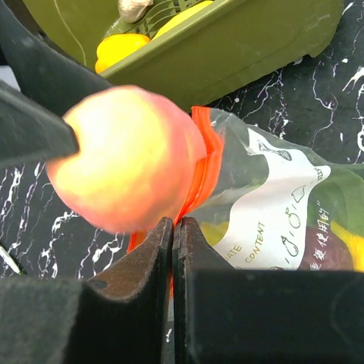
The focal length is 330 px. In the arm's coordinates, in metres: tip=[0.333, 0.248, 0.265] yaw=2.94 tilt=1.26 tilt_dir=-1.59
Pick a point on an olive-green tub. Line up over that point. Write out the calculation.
Olive-green tub: pixel (250, 42)
Going straight down, the gripper lands at: (293, 265)
Offset right in the picture: about 0.002 m
Offset up in the picture: about 0.215 m
Picture right, in the arm's axes = (cos(yaw), sin(yaw)) = (cos(2.94), sin(2.94)) = (-0.980, 0.200)
Picture up, in the arm's axes = (-sin(yaw), cos(yaw)) = (-0.200, -0.980)
Move = offset right * picture right + offset up * picture up = 0.002 * (-0.980, 0.200) + 0.215 * (-0.200, -0.980) = (-0.045, -0.210) m
Goal = tip + move = (0.333, 0.248) + (-0.045, -0.210) = (0.288, 0.038) m
Distance to move = sqrt((-0.045)^2 + (-0.210)^2) = 0.215 m
Lined up before moving (within 0.02 m)? 0.215 >= 0.02, so no
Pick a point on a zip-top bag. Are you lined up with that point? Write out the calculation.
Zip-top bag: pixel (281, 205)
Going straight down, the gripper lands at: (293, 265)
Offset right in the picture: about 0.037 m (measured parallel to the ground, though from here the point appears left of the landing spot)
Offset up in the picture: about 0.015 m
Picture right, in the arm's axes = (cos(yaw), sin(yaw)) = (cos(2.94), sin(2.94)) = (-0.980, 0.200)
Picture up, in the arm's axes = (-sin(yaw), cos(yaw)) = (-0.200, -0.980)
Move = offset right * picture right + offset up * picture up = 0.037 * (-0.980, 0.200) + 0.015 * (-0.200, -0.980) = (-0.039, -0.007) m
Goal = tip + move = (0.333, 0.248) + (-0.039, -0.007) = (0.294, 0.241) m
Distance to move = sqrt((-0.039)^2 + (-0.007)^2) = 0.040 m
Lined up (within 0.02 m)? 0.040 >= 0.02, so no
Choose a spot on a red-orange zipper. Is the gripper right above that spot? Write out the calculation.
Red-orange zipper: pixel (205, 163)
Going straight down, the gripper lands at: (293, 265)
Offset right in the picture: about 0.011 m (measured parallel to the ground, though from here the point appears left of the landing spot)
Offset up in the picture: about 0.031 m
Picture right, in the arm's axes = (cos(yaw), sin(yaw)) = (cos(2.94), sin(2.94)) = (-0.980, 0.200)
Picture up, in the arm's axes = (-sin(yaw), cos(yaw)) = (-0.200, -0.980)
Move = offset right * picture right + offset up * picture up = 0.011 * (-0.980, 0.200) + 0.031 * (-0.200, -0.980) = (-0.017, -0.028) m
Goal = tip + move = (0.333, 0.248) + (-0.017, -0.028) = (0.316, 0.220) m
Distance to move = sqrt((-0.017)^2 + (-0.028)^2) = 0.033 m
Lined up (within 0.02 m)? 0.033 >= 0.02, so no
